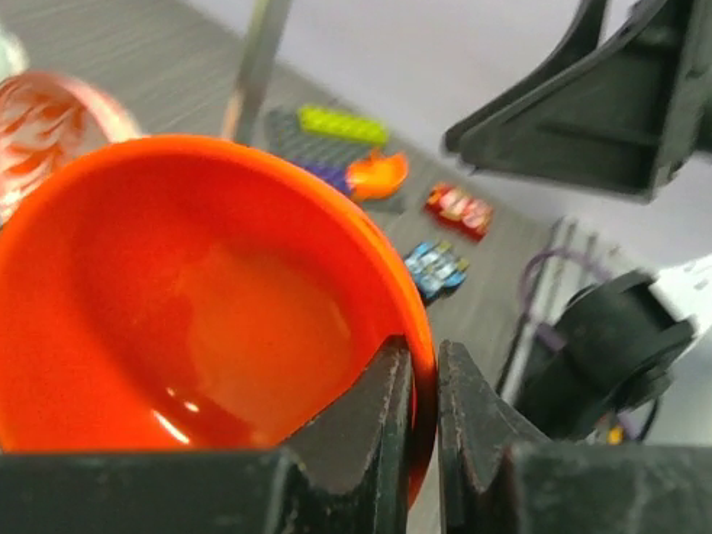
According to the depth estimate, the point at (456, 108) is 28 inches from the camera.
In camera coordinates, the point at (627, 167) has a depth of 10 inches.
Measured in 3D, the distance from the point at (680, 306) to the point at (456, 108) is 15 inches.
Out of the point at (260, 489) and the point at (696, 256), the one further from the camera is the point at (696, 256).
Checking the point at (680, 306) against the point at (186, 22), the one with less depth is the point at (680, 306).
